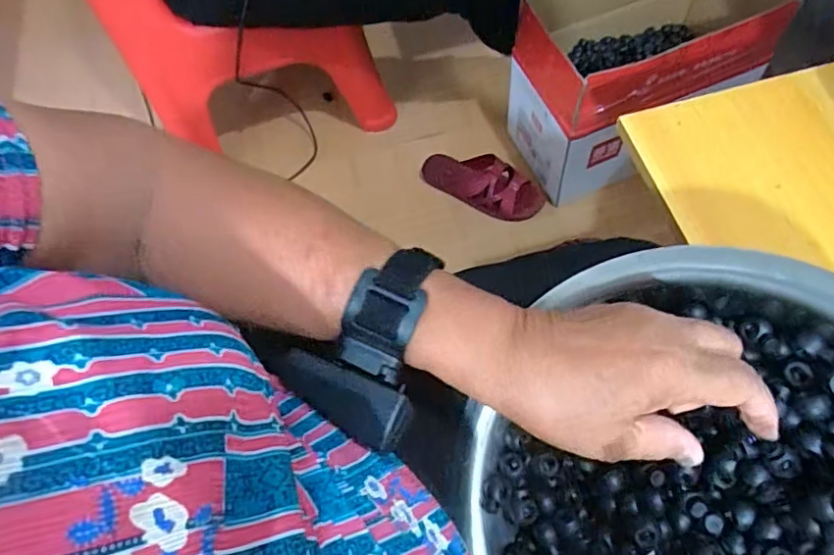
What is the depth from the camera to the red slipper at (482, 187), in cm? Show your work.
Edge pixels: (431, 155), (540, 211)
Physical size across the line of sight ≈ 22.6 cm
Size in the image = √((540 - 431)² + (211 - 155)²) = 123 px
Focal length ≈ 560 px
Distance = focal length × physical size / size in the image = 560 × 22.6 / 123 = 102.9 cm
